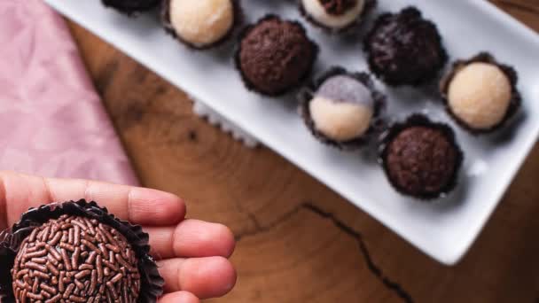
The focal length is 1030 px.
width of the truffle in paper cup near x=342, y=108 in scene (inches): 1.5
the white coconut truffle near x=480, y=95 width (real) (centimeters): 2.8
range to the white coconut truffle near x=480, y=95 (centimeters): 44.0
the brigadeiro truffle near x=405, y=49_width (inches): 1.3
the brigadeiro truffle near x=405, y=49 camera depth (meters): 0.443
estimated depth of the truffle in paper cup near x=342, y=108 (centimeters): 44.3
